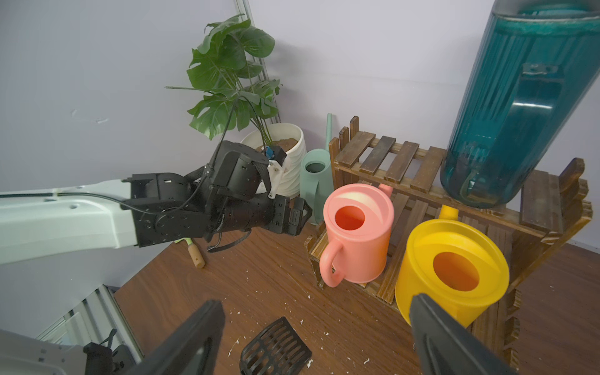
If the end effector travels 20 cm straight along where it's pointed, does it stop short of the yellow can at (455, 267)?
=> no
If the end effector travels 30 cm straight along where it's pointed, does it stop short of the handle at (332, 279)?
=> no
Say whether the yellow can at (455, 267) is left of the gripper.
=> no
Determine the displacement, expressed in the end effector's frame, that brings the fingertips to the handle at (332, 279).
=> The gripper should go 2.9 cm right, 14.9 cm down and 14.8 cm forward.
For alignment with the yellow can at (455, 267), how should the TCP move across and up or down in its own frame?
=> Shift 15.7 cm right and 8.7 cm down.
